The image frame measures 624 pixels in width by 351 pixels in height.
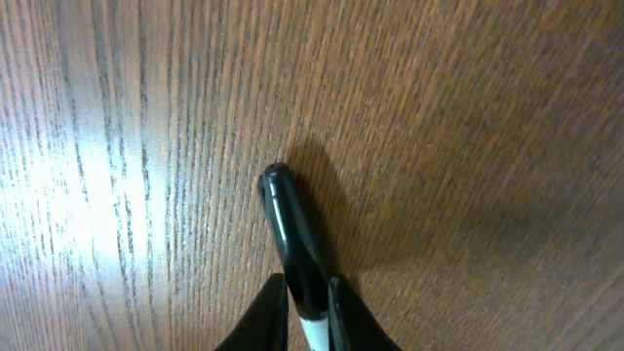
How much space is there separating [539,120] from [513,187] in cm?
2.0

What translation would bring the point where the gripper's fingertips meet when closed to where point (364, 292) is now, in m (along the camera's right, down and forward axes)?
(0.019, 0.008, 0.017)

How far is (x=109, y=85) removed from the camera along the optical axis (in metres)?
0.088

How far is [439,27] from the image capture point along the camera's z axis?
7.8 centimetres

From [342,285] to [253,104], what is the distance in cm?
5.4

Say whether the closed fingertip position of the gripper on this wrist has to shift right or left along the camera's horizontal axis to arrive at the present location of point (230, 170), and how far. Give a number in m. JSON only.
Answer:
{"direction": "left", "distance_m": 0.024}

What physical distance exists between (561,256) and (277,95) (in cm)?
10.4

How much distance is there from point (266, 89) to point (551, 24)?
7.2 centimetres

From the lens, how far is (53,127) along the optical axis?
94mm

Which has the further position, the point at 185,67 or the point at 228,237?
the point at 228,237

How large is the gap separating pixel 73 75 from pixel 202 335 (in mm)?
103

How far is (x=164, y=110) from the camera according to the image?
0.296 feet

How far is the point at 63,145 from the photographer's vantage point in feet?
0.316

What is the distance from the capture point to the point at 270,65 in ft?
0.274

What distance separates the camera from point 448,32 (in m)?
0.078

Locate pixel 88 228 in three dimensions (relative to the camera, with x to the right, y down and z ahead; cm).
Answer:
(-7.8, 1.8, 10.8)

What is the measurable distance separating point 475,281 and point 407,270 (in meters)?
0.024

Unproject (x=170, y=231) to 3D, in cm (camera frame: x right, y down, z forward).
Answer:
(-4.8, 1.9, 10.7)

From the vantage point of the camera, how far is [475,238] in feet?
0.331

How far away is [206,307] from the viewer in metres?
0.121

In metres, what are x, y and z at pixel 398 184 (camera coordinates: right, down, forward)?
(0.026, 0.003, 0.095)

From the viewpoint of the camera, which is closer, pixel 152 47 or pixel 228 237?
pixel 152 47

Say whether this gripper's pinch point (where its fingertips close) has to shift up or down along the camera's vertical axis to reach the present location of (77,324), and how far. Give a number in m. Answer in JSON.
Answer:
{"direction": "down", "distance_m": 0.027}

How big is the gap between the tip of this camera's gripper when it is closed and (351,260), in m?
0.019

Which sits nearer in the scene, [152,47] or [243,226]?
[152,47]
